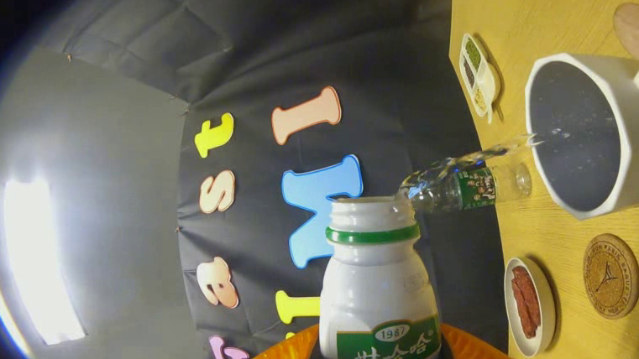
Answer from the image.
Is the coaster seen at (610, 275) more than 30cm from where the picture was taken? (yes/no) no
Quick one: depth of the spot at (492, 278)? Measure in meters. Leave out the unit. 0.575
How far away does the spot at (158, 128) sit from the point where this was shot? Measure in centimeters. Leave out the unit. 125.9
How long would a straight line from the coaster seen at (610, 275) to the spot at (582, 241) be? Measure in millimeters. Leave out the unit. 91
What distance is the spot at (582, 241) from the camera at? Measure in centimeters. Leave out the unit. 20.2
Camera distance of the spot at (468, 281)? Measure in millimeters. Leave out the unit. 602
